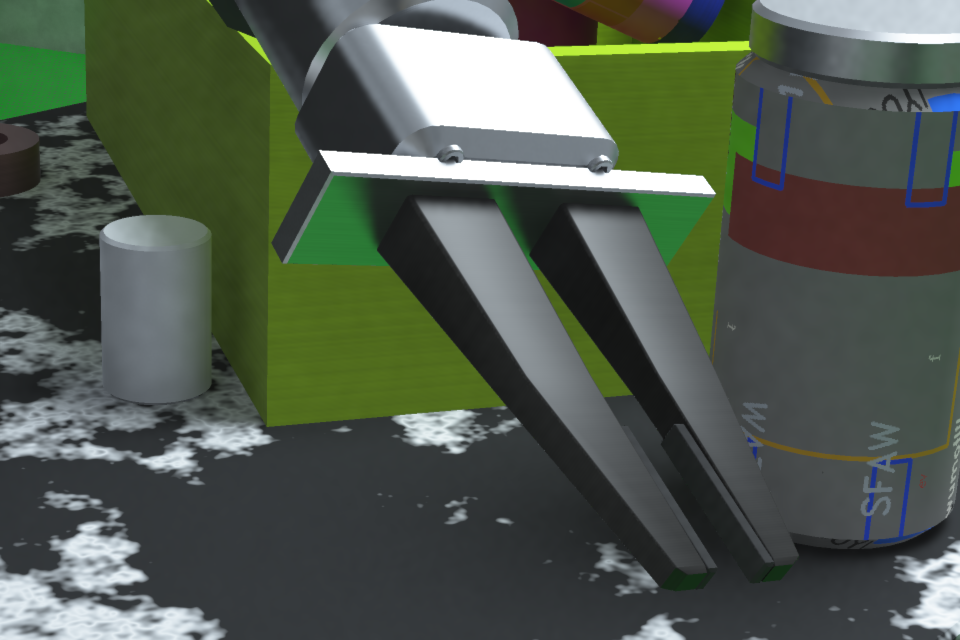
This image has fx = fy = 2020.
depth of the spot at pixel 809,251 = 56 centimeters.
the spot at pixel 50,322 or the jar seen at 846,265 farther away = The spot at pixel 50,322.
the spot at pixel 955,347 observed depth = 58 centimeters.
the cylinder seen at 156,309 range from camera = 66 centimeters.
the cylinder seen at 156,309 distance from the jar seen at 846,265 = 23 centimeters.
